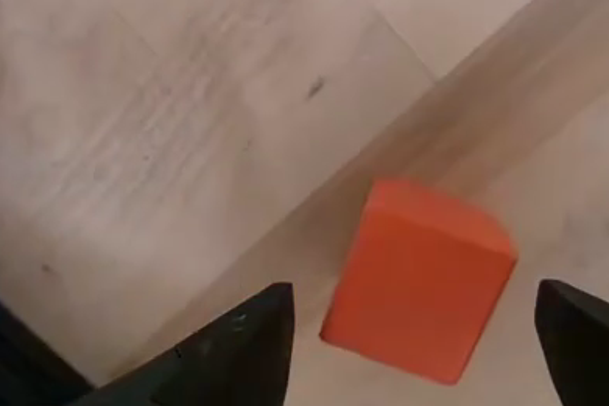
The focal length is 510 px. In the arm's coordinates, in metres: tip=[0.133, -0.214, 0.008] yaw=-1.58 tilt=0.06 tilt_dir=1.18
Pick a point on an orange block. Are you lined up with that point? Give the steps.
Orange block: pixel (418, 277)
Going straight down, the gripper lands at: (410, 307)
Offset right in the image ~ 0.001 m
Offset up in the image ~ 0.013 m
Image right, in the arm's axes = (cos(yaw), sin(yaw)) = (cos(-1.58), sin(-1.58)) = (-0.009, -1.000)
Image up, in the arm's axes = (-sin(yaw), cos(yaw)) = (1.000, -0.009)
Move = offset right * image right + offset up * image up = 0.001 * (-0.009, -1.000) + 0.013 * (1.000, -0.009) = (0.013, -0.001) m
Target = tip + move = (0.133, -0.214) + (0.013, -0.001) = (0.146, -0.215) m
Length of the move = sqrt(0.013**2 + (-0.001)**2) = 0.013 m
Lined up (within 0.02 m)? 0.013 < 0.02, so yes
